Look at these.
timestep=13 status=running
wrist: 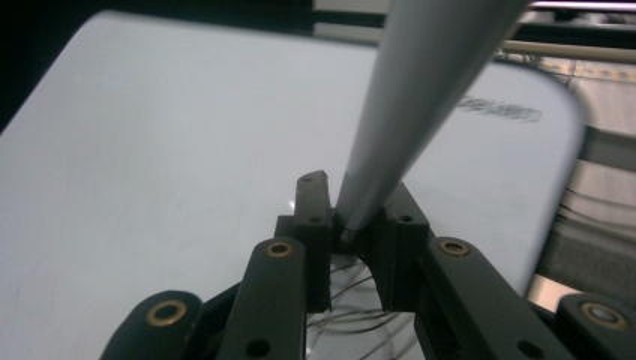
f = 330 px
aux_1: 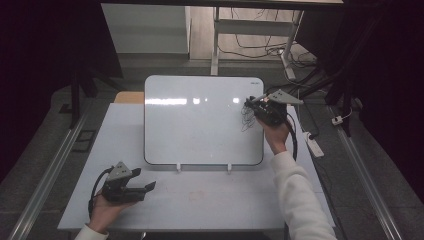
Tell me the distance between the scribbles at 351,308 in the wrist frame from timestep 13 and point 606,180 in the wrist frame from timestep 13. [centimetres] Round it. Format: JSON {"estimate_cm": 198}
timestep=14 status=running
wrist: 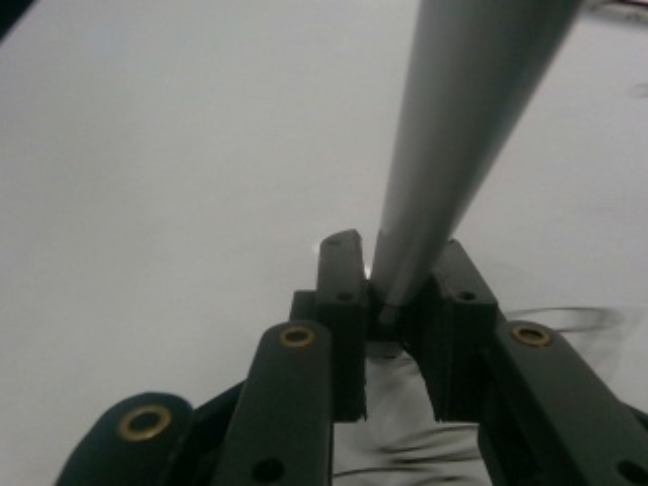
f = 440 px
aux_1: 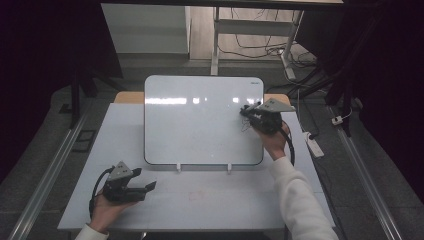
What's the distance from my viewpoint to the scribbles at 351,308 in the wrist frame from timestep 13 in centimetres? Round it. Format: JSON {"estimate_cm": 9}
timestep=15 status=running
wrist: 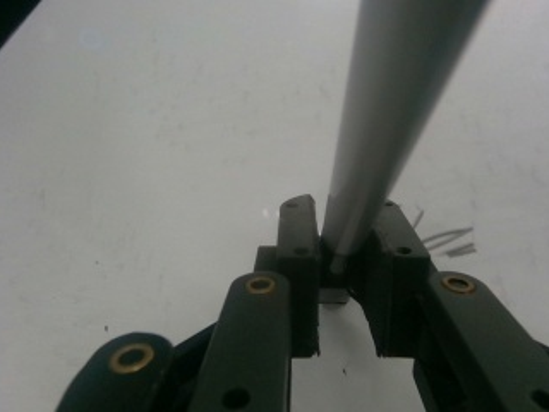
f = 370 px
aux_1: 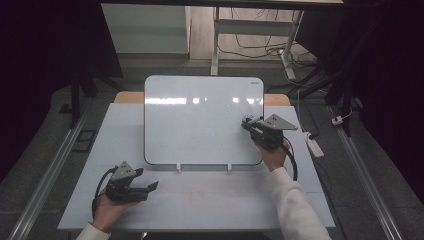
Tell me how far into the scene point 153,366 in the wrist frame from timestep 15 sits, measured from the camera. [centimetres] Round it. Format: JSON {"estimate_cm": 6}
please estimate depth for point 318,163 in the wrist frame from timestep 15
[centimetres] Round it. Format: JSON {"estimate_cm": 14}
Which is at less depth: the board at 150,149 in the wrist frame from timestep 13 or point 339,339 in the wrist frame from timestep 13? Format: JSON {"estimate": "point 339,339 in the wrist frame from timestep 13"}
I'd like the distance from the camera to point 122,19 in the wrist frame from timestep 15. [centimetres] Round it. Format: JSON {"estimate_cm": 24}
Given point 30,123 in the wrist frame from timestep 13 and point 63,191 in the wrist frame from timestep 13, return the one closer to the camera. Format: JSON {"estimate": "point 63,191 in the wrist frame from timestep 13"}
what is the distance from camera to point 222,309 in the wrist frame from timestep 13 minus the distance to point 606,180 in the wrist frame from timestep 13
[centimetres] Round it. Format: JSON {"estimate_cm": -147}
